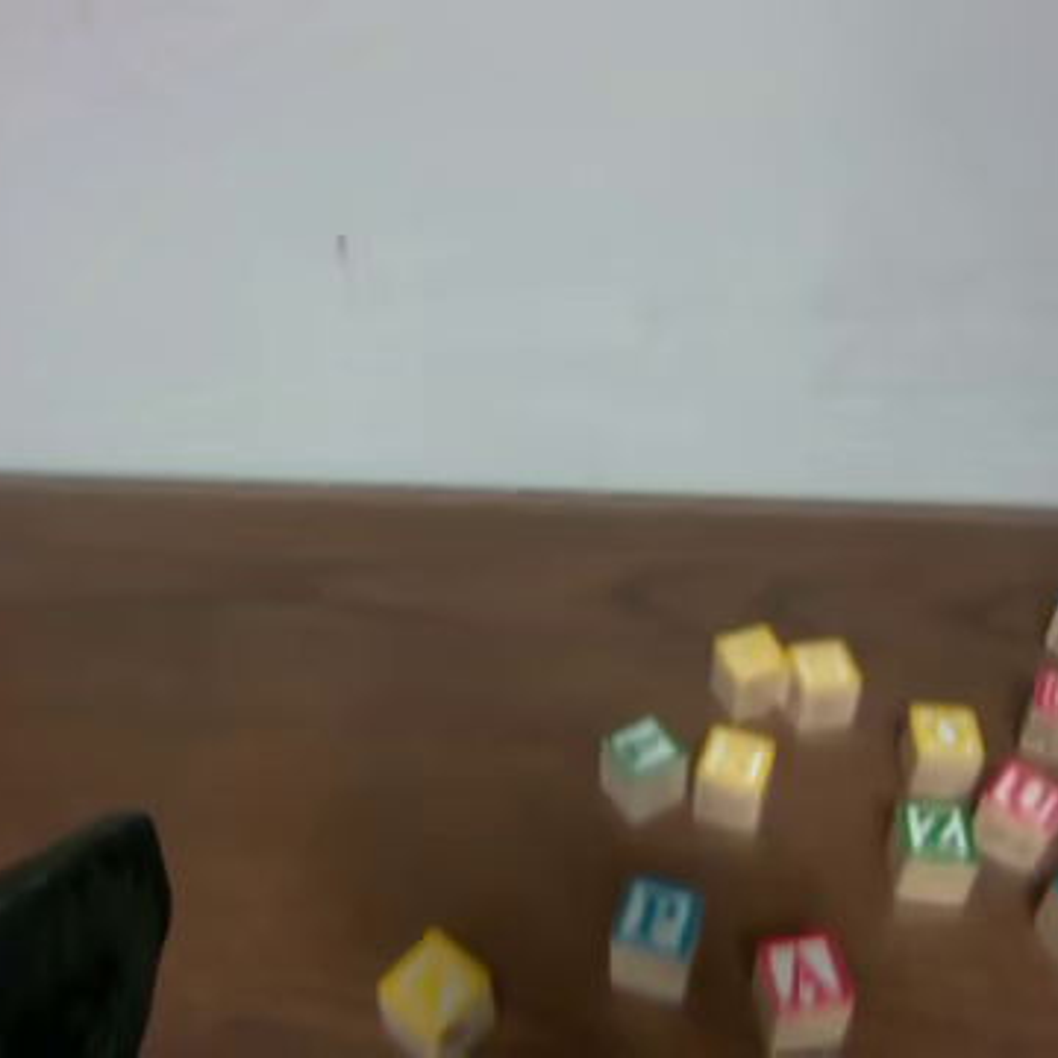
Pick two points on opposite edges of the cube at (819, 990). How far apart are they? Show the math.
Physical size: about 3.5 cm
Edges: (757, 996), (854, 987)
Apparent size = sqrt((854 - 757)^2 + (996 - 987)^2) = 97 px
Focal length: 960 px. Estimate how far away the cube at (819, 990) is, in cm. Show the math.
Distance = focal length * physical size / apparent size = 960 * 3.5 / 97 = 34.6 cm
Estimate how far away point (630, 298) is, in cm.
55.4
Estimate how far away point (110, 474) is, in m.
0.648
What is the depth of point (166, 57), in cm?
48.8
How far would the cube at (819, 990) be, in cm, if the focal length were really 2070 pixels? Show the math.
Distance = focal length * physical size / apparent size = 2070 * 3.5 / 97 = 74.7 cm
